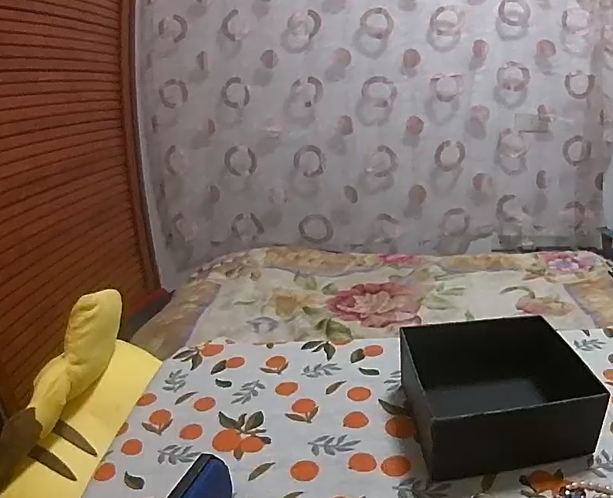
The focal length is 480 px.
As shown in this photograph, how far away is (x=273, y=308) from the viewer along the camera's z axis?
48.96 inches

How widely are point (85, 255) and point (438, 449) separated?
3.296 feet

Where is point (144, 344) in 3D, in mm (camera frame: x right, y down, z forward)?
(-378, 202, 1043)

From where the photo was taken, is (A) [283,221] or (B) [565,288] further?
(A) [283,221]

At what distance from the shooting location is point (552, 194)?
2060 millimetres

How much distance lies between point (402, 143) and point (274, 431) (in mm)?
1931

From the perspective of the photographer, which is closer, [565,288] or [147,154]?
[565,288]

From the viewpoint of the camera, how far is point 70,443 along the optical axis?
20.14 inches

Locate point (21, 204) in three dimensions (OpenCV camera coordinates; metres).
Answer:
(-0.570, -0.107, 0.822)

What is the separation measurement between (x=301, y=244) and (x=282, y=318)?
1129 millimetres

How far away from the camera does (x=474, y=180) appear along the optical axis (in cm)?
212.7

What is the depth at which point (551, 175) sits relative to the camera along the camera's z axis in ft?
6.681

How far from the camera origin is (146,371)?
2.150 feet

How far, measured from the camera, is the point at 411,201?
2.194m

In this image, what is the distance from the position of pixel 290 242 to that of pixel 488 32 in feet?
4.441

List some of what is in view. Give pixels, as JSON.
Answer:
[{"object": "black box", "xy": [503, 395]}]

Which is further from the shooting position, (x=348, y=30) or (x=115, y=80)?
(x=348, y=30)

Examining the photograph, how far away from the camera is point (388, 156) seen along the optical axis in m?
2.153
